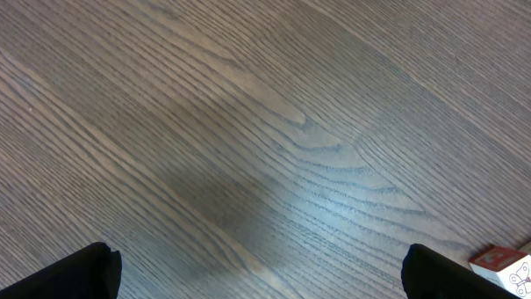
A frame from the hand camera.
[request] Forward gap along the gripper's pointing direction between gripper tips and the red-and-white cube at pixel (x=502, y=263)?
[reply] 9.4 cm
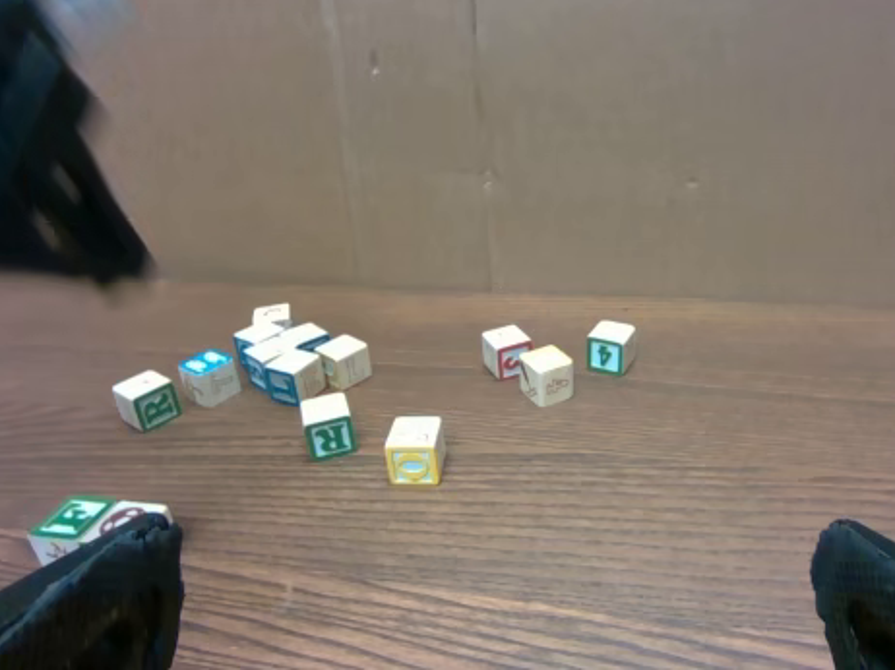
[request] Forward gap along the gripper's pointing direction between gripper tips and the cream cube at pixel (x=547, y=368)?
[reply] 32.0 cm
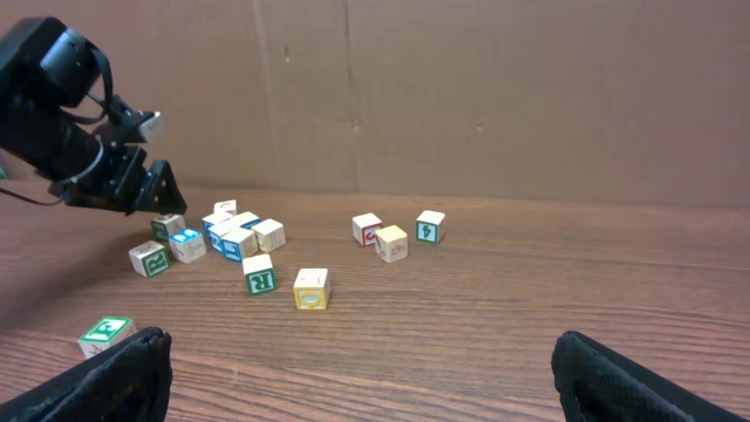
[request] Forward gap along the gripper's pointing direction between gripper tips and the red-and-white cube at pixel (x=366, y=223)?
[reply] 35.9 cm
